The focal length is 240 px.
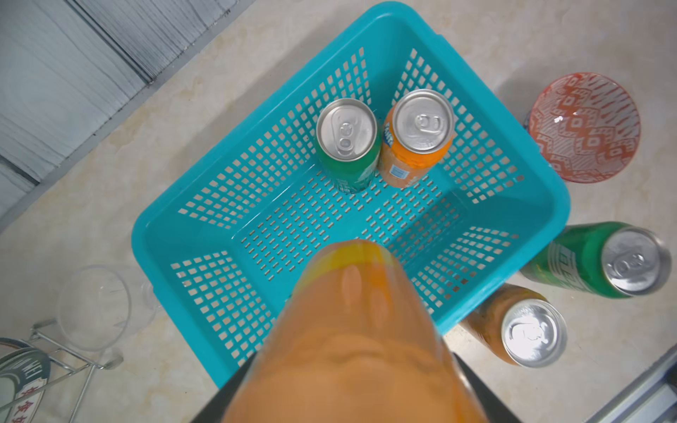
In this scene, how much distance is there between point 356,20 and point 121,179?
14.67 inches

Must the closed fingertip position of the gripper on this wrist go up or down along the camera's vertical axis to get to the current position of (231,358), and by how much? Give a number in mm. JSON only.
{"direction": "down", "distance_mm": 72}

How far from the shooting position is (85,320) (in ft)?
0.846

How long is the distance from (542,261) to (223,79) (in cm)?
45.8

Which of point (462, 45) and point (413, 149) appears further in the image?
point (462, 45)

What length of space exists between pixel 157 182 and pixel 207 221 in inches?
5.21

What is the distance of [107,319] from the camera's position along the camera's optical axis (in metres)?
0.269

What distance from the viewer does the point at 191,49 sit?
35.2cm

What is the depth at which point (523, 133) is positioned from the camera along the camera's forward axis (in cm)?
20.9

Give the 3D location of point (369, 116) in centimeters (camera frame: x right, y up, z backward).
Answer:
(2.0, 8.6, -20.6)

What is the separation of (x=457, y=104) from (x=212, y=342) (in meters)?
0.313

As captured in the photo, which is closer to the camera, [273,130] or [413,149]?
[413,149]

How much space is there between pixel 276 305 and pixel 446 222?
0.811 ft

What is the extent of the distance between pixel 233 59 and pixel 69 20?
0.163 metres

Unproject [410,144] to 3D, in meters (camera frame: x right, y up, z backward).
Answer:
(0.055, 0.062, -0.202)

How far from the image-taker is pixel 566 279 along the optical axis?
9.06 inches

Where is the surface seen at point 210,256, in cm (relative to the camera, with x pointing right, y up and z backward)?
(-16.5, -3.9, -28.8)

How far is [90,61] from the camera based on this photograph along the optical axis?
0.976 feet

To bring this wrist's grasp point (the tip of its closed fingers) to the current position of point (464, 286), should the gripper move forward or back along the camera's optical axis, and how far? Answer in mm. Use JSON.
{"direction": "forward", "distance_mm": 125}

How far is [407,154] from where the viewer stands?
0.207 meters

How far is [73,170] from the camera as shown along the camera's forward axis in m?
0.344

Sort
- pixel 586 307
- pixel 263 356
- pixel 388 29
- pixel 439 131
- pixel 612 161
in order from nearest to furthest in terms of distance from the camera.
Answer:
pixel 263 356
pixel 439 131
pixel 388 29
pixel 612 161
pixel 586 307

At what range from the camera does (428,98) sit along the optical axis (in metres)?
0.202

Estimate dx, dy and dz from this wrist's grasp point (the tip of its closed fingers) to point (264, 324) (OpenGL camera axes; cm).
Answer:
(-9.9, -6.5, -19.1)

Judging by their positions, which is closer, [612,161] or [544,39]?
[612,161]

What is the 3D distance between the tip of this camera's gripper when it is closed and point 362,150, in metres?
0.155

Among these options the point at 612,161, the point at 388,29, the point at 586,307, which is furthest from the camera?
the point at 586,307
